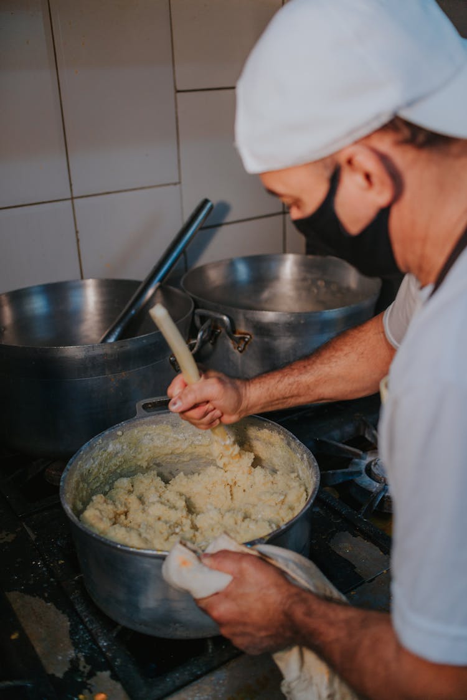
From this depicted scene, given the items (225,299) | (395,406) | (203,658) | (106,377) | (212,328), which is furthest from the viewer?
(225,299)

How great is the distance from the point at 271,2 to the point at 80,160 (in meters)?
0.73

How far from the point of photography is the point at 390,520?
121cm

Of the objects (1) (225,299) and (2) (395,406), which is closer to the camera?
(2) (395,406)

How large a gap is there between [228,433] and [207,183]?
34.9 inches

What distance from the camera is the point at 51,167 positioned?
1479mm

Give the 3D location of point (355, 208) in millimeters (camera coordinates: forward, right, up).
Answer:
(633, 127, 146)

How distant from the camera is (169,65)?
1.58 m

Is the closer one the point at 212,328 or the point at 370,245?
the point at 370,245

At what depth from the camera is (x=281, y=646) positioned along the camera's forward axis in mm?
726

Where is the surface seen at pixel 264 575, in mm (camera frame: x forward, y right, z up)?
(721, 37, -266)

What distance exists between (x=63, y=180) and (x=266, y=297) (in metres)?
0.61

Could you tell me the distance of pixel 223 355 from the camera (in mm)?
1466

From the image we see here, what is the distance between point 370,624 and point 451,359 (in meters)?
0.32

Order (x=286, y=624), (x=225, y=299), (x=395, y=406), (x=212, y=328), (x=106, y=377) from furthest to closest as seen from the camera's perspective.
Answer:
(x=225, y=299), (x=212, y=328), (x=106, y=377), (x=286, y=624), (x=395, y=406)

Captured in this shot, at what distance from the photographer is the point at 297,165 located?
2.02 ft

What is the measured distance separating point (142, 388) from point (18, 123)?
0.69 m

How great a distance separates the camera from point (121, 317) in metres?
1.36

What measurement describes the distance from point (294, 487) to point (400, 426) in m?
0.50

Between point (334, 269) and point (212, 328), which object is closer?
point (212, 328)

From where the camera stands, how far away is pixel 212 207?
5.12ft

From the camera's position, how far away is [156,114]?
63.0 inches

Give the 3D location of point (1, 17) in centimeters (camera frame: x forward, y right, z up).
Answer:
(131, -50, 71)
